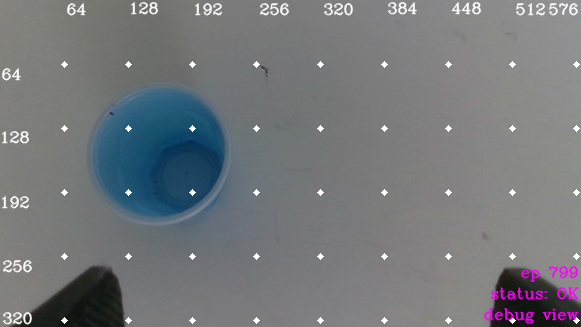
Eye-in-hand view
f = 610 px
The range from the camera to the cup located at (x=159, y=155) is 376 millimetres.
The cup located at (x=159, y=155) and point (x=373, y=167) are 133 millimetres apart.
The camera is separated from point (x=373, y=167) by 380 millimetres.
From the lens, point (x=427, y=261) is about 368 millimetres away.
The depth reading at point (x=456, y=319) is 361 millimetres.
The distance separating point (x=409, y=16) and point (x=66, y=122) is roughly 229 millimetres.
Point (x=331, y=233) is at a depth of 372 millimetres.
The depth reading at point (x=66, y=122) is 375 millimetres.
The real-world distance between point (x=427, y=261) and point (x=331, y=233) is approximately 59 millimetres.
